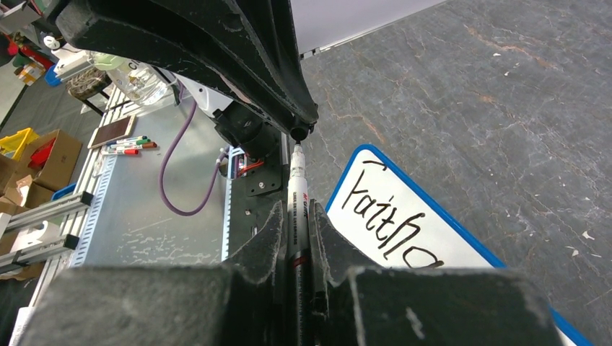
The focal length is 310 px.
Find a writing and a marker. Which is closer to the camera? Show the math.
Writing: at (377, 210), depth ≈ 31.7 cm
Marker: at (141, 137), depth ≈ 77.2 cm
Comparison: 31.7 < 77.2
Closer: writing
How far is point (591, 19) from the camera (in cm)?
48.0
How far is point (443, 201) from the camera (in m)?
0.428
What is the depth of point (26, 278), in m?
0.728
